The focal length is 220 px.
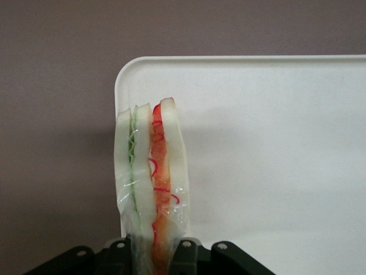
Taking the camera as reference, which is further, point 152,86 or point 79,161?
point 79,161

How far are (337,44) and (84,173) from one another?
0.31 metres

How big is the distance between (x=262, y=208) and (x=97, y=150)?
200mm

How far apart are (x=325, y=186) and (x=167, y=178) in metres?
0.19

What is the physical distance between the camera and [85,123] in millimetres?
254

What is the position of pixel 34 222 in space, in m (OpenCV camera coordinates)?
(-0.188, 0.104, 0.277)

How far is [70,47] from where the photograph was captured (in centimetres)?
24.3

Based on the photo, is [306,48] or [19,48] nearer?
[306,48]

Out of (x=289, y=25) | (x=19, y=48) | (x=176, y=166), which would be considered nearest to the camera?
(x=176, y=166)

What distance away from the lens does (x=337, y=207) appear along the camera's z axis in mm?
246

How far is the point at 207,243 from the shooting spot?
26.2 cm

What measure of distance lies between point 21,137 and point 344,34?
371mm

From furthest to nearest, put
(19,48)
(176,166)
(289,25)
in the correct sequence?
(19,48)
(289,25)
(176,166)

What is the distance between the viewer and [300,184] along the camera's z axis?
0.24 metres

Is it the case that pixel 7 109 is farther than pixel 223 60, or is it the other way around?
pixel 7 109

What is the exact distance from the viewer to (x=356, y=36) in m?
0.22

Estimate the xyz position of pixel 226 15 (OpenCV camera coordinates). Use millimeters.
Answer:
(43, -129, 227)

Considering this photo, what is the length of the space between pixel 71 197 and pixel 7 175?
0.273ft

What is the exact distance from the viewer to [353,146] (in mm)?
236

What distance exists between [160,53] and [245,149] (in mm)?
139

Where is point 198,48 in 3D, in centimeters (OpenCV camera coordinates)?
(1.4, -9.7, 23.4)

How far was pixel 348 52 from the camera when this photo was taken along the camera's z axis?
22.4 cm

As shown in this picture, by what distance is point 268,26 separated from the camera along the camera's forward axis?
22.6 cm
